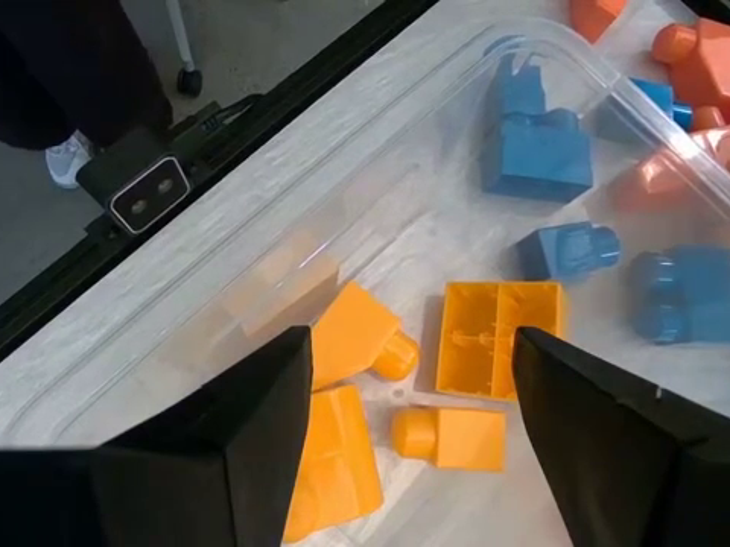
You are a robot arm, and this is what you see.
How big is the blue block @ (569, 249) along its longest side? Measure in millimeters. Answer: Maybe 63mm.
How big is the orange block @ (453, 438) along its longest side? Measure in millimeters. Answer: Maybe 63mm.
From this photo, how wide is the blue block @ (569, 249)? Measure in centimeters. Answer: Best guess: 3cm.
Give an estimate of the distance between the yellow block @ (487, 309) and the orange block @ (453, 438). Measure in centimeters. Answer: It comes to 7cm.
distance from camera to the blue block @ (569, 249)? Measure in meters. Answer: Looks like 0.31m.
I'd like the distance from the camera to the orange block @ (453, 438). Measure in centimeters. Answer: Its depth is about 27cm.
